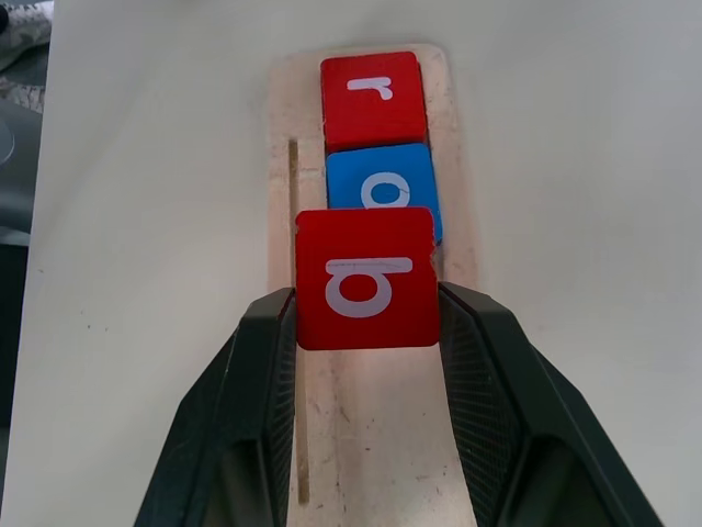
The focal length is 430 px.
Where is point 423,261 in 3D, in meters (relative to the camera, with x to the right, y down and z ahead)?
(0.018, 0.000, 0.098)

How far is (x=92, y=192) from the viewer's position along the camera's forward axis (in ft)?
0.49

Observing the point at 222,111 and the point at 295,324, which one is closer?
the point at 295,324

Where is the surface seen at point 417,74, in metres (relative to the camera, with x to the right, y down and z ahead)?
(0.024, -0.062, 0.141)

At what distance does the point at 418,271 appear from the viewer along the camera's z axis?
98 millimetres

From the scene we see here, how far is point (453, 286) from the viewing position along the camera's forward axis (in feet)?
0.32

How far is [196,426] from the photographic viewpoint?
0.199ft

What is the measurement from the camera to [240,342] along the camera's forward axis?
7.1 cm

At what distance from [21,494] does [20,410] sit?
0.02 metres

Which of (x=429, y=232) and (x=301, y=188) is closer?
(x=429, y=232)

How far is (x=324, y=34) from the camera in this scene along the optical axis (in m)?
0.15

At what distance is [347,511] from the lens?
114mm

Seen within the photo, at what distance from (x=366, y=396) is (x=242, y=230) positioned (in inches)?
2.50

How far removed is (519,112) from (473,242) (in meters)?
0.05

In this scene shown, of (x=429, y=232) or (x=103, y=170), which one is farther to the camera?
(x=103, y=170)

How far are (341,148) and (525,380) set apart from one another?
0.311 feet

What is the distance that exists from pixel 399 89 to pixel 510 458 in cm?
11.5

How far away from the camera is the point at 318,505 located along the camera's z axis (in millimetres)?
115

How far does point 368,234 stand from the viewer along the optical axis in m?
0.10

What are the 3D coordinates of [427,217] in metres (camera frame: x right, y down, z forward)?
(0.019, -0.010, 0.100)
